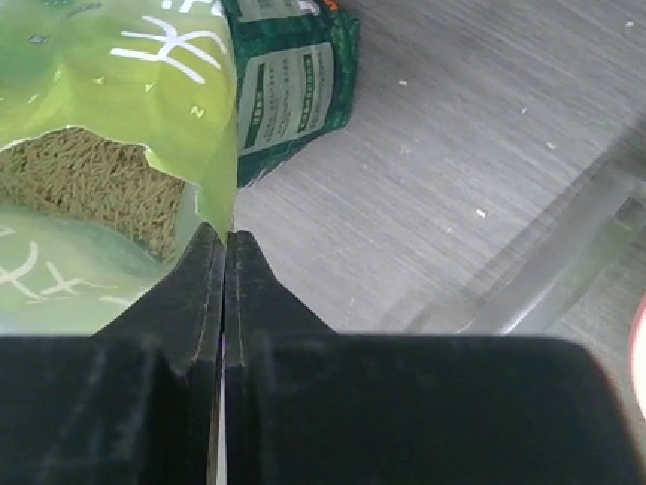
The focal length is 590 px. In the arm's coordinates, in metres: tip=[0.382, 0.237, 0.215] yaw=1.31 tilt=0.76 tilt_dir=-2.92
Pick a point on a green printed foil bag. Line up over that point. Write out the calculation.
Green printed foil bag: at (136, 32)
Going straight down, the gripper lands at: (373, 132)
Error right in the picture ≈ -0.036 m
Error up in the picture ≈ 0.051 m
Picture right, in the arm's axes = (cos(yaw), sin(yaw)) = (cos(1.31), sin(1.31)) = (0.258, 0.966)
Picture up, in the arm's axes = (-sin(yaw), cos(yaw)) = (-0.966, 0.258)
Move = error right × picture right + error up × picture up = -0.036 × (0.258, 0.966) + 0.051 × (-0.966, 0.258) = (-0.059, -0.022) m
Goal = tip + move = (0.382, 0.237) + (-0.059, -0.022) = (0.323, 0.215) m
Distance to move = √((-0.059)² + (-0.022)²) = 0.063 m
Lined up before the move (within 0.02 m)? 0.063 ≥ 0.02, so no
